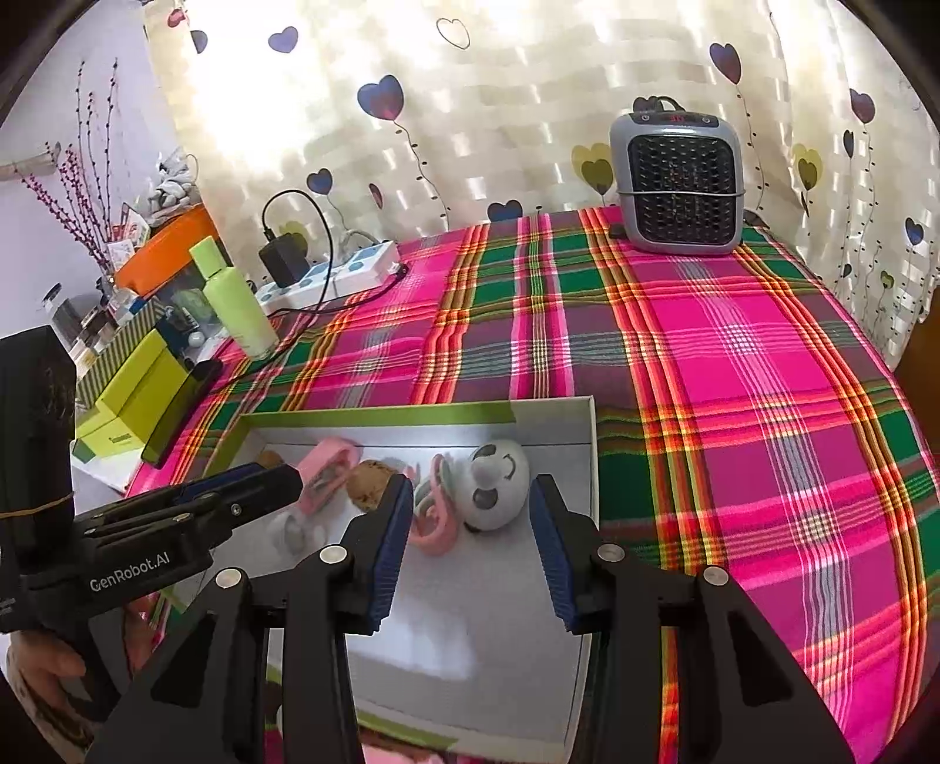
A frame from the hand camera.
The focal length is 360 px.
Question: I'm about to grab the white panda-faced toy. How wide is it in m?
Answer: 0.037 m.

